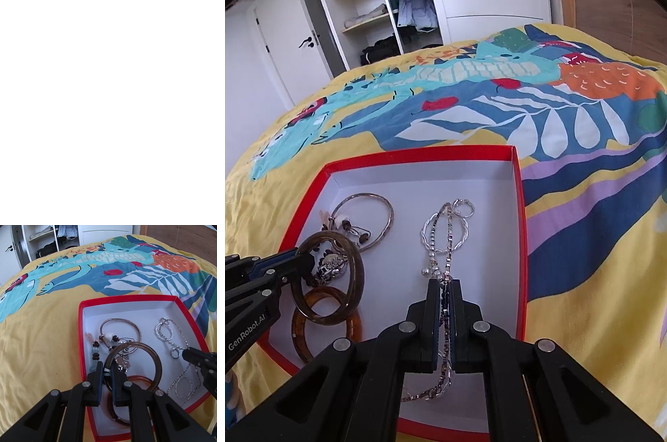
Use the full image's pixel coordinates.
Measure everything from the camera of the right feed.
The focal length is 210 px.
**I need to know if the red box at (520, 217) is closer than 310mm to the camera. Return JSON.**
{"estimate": true}

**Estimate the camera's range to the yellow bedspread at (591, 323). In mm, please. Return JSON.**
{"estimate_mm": 97}

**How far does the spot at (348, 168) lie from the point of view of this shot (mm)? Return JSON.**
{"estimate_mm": 207}

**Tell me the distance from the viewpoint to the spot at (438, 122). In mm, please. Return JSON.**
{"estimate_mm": 252}

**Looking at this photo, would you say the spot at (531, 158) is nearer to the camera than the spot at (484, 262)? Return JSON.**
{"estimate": false}

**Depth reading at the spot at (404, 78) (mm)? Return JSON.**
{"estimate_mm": 469}

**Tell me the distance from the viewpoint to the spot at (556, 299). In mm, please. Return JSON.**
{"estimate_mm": 119}

